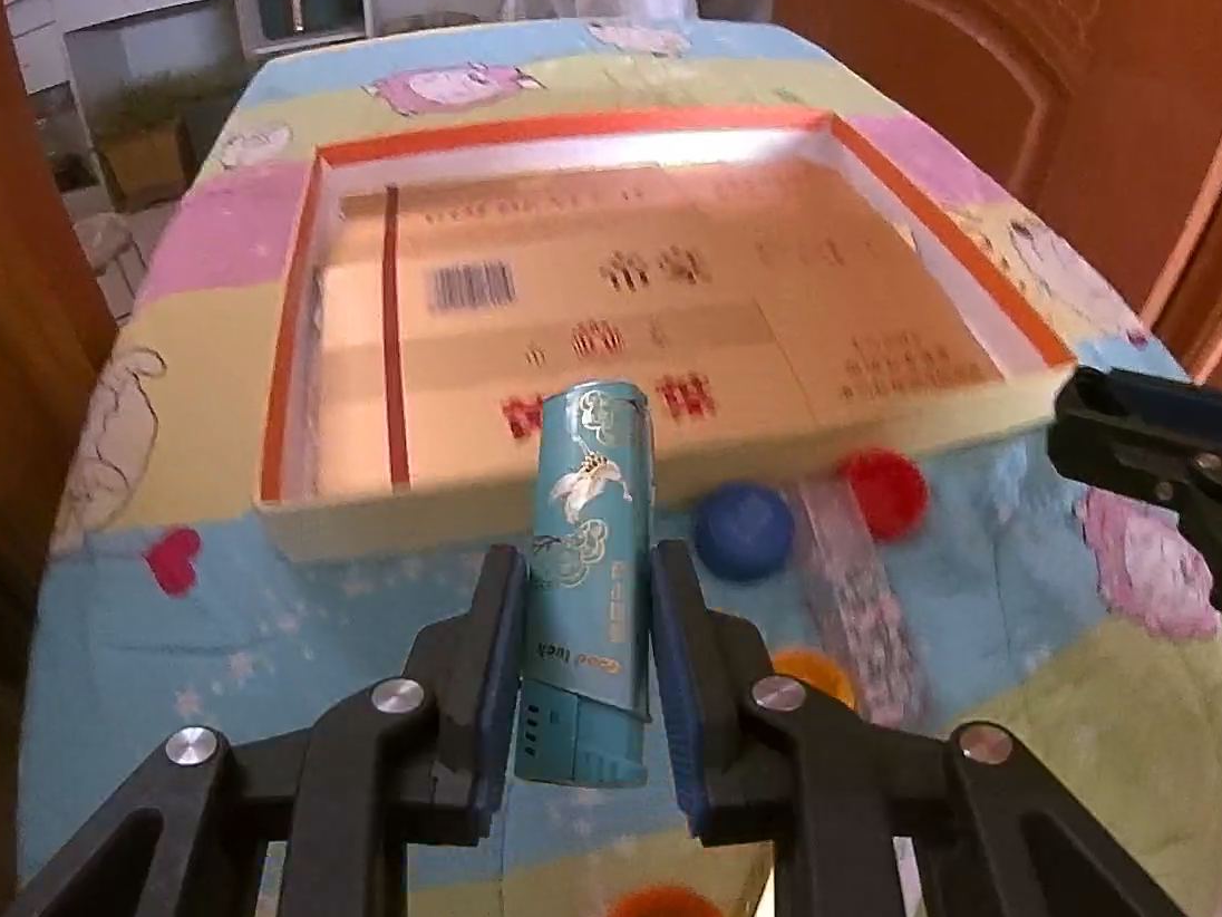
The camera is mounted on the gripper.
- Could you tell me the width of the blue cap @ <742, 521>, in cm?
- The real-world width of the blue cap @ <742, 521> is close to 3 centimeters.
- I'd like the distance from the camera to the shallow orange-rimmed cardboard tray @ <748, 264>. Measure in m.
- In camera coordinates, the shallow orange-rimmed cardboard tray @ <748, 264> has a depth of 0.30 meters.
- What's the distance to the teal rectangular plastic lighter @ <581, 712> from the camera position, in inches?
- The teal rectangular plastic lighter @ <581, 712> has a depth from the camera of 4 inches.
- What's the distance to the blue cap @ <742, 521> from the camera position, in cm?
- In camera coordinates, the blue cap @ <742, 521> has a depth of 20 centimeters.
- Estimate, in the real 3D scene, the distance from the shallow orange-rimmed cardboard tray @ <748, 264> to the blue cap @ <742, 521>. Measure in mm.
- Going straight from the shallow orange-rimmed cardboard tray @ <748, 264> to the blue cap @ <742, 521> covers 139 millimeters.
